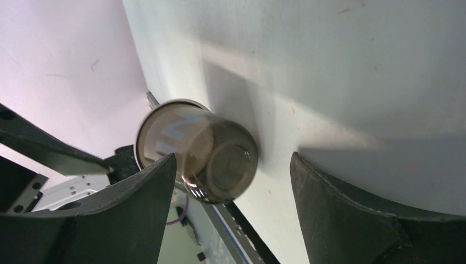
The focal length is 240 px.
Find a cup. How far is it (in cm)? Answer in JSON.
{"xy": [212, 145], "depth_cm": 16.3}
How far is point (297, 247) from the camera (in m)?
0.192
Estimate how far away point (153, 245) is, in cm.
10.8
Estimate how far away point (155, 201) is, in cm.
11.0
